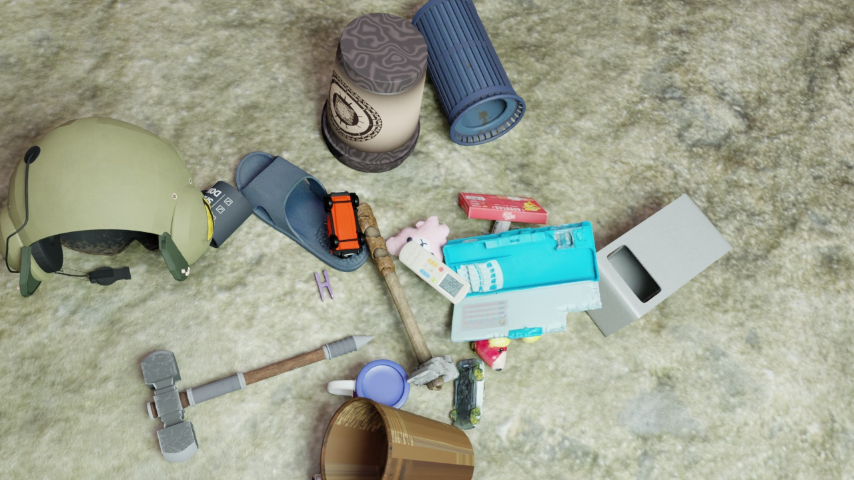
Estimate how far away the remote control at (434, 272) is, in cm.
93.0
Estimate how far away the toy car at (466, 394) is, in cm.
91.0
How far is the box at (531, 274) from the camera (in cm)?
92.9
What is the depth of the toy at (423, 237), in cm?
98.4
